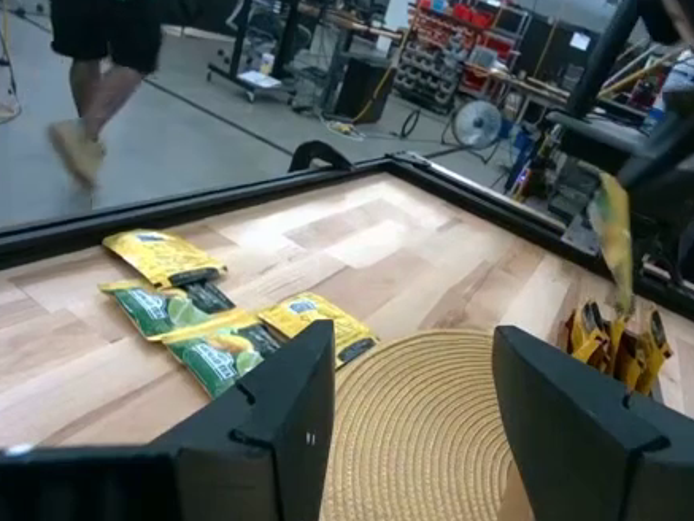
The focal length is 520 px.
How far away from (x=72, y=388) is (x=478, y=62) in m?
3.464

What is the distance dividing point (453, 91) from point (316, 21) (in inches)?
41.66

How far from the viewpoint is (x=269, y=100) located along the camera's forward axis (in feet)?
10.570

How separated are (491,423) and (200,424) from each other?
247 mm

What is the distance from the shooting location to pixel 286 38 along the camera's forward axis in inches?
139.97

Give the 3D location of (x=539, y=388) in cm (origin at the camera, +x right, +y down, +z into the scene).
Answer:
(3.1, 2.1, 8.2)

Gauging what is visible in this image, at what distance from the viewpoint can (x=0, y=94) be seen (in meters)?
2.425

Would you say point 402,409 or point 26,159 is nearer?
point 402,409

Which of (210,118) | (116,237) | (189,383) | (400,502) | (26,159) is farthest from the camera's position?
(210,118)

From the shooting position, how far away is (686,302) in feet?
1.835

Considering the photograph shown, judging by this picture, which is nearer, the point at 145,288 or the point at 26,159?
the point at 145,288

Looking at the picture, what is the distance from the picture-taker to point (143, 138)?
2.378m

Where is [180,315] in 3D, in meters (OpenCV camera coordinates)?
(-0.094, 0.031, 0.296)

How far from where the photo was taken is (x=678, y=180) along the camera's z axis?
10.09 inches

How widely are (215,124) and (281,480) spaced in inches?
111.78

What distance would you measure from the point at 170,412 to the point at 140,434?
0.017 m

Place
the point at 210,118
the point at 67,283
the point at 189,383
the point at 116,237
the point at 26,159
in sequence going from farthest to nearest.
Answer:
1. the point at 210,118
2. the point at 26,159
3. the point at 116,237
4. the point at 67,283
5. the point at 189,383

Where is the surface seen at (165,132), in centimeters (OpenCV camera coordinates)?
(-85.8, -60.9, 248.3)

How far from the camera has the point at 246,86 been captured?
3.358 meters

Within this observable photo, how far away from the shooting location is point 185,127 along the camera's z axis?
2594 millimetres

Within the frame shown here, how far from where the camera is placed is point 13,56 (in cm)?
283.8

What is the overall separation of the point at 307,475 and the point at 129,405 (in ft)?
0.622

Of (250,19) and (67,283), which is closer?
(67,283)
